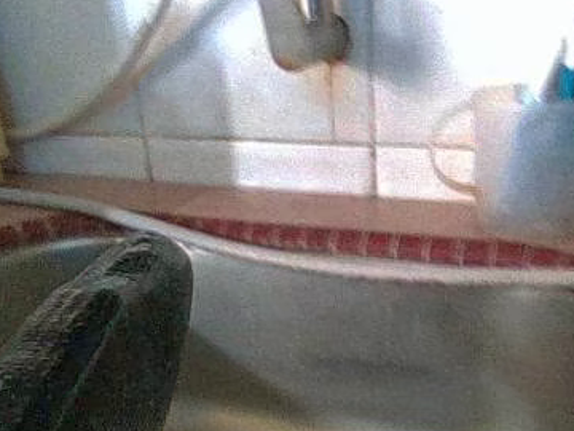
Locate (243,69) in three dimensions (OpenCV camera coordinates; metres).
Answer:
(-0.030, -0.102, 0.460)

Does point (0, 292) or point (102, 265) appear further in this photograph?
point (0, 292)

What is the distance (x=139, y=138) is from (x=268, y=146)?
0.369ft

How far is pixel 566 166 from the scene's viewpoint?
0.329m

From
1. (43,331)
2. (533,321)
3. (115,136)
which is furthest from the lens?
(115,136)

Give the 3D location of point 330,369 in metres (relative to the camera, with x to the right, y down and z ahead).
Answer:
(0.028, 0.099, 0.409)

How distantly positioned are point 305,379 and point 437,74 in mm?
215

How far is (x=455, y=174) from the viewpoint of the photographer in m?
0.415

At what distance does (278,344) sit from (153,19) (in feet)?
0.758

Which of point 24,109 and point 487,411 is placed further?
point 24,109

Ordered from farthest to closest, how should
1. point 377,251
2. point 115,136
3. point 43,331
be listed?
point 115,136
point 377,251
point 43,331

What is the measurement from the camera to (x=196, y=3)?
0.456 m

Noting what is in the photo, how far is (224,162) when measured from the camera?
1.619 feet

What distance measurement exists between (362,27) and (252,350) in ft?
0.730

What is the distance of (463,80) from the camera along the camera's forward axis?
1.307ft

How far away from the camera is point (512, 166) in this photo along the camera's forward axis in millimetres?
340

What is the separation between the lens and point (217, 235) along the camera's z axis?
1.375 ft

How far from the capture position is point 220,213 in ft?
1.468

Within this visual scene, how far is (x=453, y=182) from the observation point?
417 mm

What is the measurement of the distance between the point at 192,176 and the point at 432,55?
0.689 ft

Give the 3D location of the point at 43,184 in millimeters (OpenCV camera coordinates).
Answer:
(-193, -24, 533)

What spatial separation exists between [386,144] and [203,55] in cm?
14.7

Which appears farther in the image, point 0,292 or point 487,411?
point 0,292
